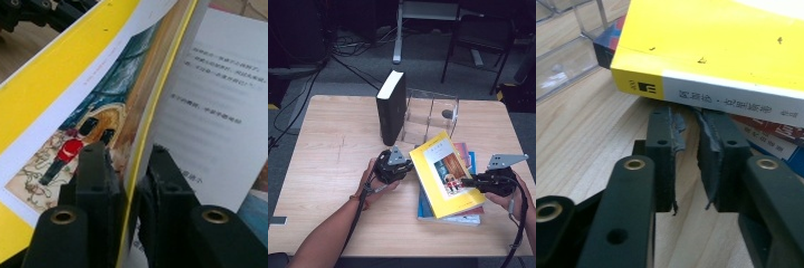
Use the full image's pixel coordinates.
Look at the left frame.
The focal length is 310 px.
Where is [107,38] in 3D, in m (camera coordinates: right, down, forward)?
(-0.017, -0.060, 0.193)

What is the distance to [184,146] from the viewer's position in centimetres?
15.2

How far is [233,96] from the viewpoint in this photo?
166 mm

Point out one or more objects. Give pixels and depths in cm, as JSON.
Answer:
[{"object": "printed page", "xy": [235, 97], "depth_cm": 16.6}]

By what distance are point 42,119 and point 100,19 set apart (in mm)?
87

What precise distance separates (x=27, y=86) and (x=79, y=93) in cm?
3.2

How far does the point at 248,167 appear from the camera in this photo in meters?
0.147

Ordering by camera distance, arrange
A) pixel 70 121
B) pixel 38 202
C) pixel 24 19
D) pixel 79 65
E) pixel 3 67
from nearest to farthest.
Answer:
pixel 38 202 < pixel 70 121 < pixel 79 65 < pixel 24 19 < pixel 3 67

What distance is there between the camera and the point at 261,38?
0.610 feet

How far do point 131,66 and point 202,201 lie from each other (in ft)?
0.258

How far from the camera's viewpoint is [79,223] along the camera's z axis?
6.5 centimetres

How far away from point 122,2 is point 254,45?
0.294 ft

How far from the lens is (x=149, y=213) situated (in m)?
0.079

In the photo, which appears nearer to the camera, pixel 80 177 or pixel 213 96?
pixel 80 177

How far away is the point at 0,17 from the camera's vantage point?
9.54 inches

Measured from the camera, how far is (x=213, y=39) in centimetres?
18.9

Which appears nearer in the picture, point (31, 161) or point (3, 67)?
point (31, 161)

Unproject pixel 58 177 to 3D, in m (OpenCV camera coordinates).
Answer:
(-0.034, 0.019, 0.132)
